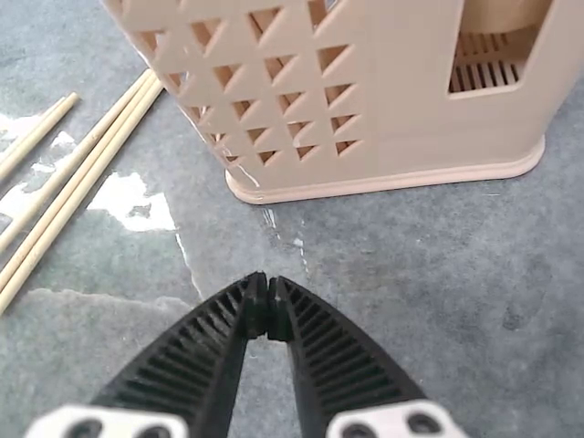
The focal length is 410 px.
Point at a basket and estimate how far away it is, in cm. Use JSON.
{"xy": [365, 109], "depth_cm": 14.0}
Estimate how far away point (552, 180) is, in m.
0.18
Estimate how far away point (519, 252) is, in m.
0.17
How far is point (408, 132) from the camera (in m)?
0.15
